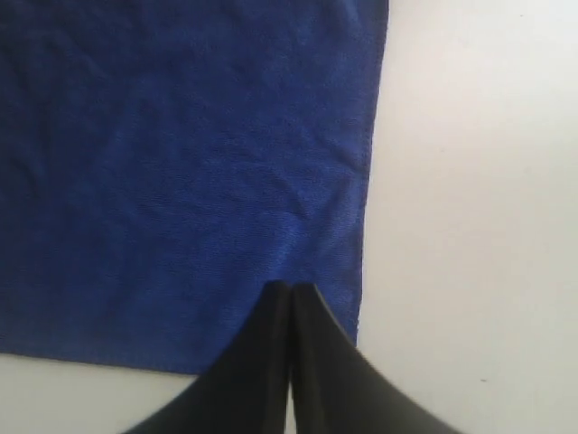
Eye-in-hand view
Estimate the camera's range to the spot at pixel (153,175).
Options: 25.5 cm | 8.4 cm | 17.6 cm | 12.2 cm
25.5 cm
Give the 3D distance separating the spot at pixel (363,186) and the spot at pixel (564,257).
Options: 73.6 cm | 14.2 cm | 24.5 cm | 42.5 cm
14.2 cm
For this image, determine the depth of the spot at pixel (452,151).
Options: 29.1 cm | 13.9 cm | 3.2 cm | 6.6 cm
29.1 cm
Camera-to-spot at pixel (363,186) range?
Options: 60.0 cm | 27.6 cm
27.6 cm
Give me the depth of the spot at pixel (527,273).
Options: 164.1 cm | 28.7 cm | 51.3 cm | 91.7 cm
28.7 cm
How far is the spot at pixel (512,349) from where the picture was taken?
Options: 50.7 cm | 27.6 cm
27.6 cm
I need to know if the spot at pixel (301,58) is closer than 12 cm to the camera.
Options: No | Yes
No
